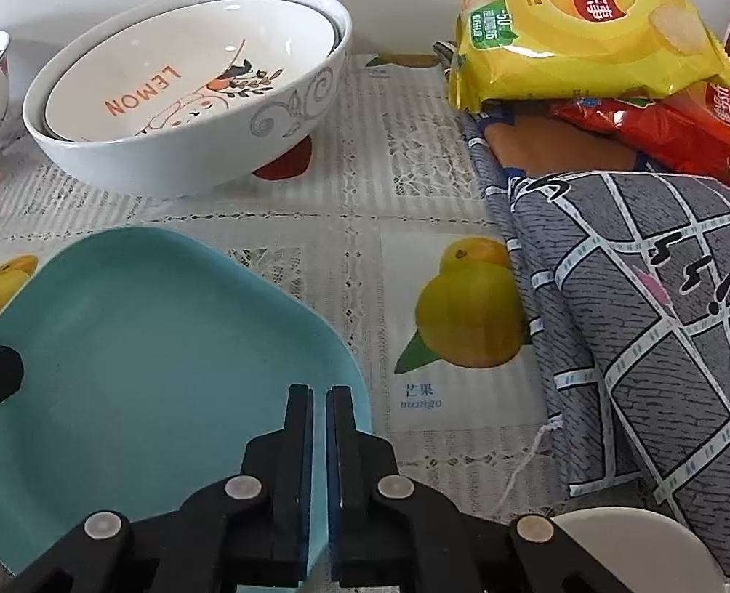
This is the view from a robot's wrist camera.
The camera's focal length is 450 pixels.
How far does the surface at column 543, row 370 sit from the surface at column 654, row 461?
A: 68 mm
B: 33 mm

A

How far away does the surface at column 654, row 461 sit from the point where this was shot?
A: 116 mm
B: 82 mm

A

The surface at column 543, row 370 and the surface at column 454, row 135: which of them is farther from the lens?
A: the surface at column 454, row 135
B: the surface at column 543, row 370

A

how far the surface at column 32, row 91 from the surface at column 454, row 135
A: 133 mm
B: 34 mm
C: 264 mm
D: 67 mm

C

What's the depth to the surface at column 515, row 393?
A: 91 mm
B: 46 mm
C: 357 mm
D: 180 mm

D

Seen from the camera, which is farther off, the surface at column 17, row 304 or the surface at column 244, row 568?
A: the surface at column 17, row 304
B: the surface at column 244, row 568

A

